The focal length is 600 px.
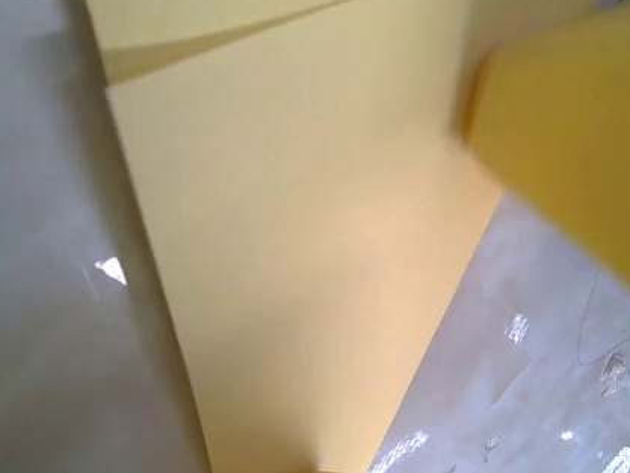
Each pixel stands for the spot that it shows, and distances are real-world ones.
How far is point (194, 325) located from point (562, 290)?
9.4 centimetres

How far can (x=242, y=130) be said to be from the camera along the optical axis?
0.063m

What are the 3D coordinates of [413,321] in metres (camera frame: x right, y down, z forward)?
(0.016, 0.014, 0.095)

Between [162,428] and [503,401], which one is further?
[503,401]

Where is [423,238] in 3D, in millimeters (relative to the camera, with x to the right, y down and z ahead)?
(16, 0, 90)

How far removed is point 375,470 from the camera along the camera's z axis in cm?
10.2

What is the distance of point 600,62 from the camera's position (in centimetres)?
6.4

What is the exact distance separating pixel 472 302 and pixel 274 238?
0.164 ft

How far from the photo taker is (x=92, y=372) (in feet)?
0.195

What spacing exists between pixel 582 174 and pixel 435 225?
27mm

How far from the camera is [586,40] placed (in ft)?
0.216

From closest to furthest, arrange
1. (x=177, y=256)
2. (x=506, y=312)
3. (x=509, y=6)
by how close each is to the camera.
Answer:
(x=177, y=256)
(x=509, y=6)
(x=506, y=312)

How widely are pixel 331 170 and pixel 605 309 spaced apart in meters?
0.110

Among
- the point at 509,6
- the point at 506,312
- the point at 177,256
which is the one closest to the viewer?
the point at 177,256

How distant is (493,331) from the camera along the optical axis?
0.115 metres

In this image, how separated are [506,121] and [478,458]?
3.30 inches

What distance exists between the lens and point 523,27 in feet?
0.295

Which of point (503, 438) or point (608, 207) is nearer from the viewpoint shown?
point (608, 207)

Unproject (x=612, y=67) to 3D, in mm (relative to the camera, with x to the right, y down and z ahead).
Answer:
(30, -17, 63)

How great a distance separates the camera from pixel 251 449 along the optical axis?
0.078 m

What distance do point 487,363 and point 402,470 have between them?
0.090ft

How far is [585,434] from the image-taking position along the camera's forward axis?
6.92 inches
